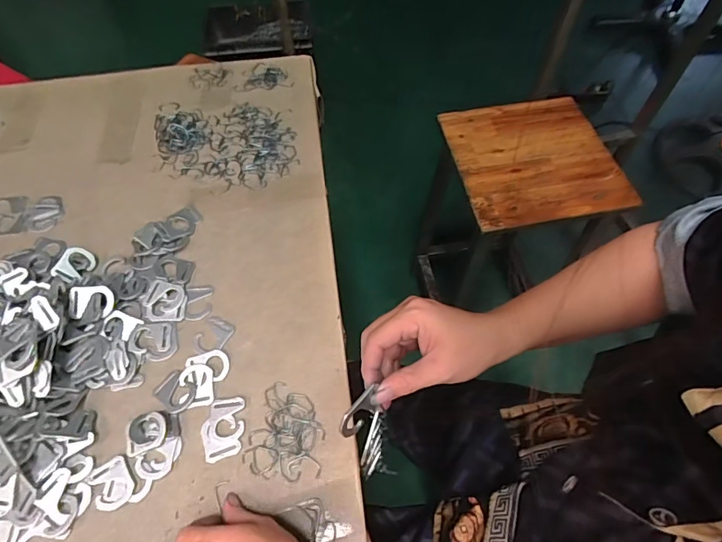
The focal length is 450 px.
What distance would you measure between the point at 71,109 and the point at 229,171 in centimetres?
30.3

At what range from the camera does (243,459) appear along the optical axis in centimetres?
43.6

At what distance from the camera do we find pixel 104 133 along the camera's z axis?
0.68 meters

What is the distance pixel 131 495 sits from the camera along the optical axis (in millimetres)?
421

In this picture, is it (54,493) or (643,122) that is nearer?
(54,493)

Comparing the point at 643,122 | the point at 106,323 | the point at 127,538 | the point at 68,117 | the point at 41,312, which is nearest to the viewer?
the point at 127,538

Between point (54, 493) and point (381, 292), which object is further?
point (381, 292)

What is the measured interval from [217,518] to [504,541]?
9.91 inches

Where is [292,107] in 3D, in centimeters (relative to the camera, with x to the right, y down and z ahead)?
(-10.7, -25.3, 70.4)

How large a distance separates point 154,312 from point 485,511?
0.41 metres

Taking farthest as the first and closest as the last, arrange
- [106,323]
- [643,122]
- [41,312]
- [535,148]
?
[643,122] → [535,148] → [106,323] → [41,312]

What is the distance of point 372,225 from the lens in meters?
1.60

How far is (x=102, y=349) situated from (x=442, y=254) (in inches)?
41.56

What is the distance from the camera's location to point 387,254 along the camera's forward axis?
1596mm

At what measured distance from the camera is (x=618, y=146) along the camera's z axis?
56.58 inches

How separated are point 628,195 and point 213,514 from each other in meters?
0.84

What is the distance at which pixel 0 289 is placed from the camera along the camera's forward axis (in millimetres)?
514

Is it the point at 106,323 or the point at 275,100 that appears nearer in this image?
the point at 106,323

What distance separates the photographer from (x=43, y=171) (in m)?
0.65

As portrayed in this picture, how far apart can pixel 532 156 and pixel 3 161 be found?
891mm

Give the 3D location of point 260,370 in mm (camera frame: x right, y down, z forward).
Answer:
(-107, 106, 481)

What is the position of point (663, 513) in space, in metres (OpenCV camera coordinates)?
(0.162, 0.129, 0.242)

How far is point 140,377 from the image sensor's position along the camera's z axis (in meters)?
0.48
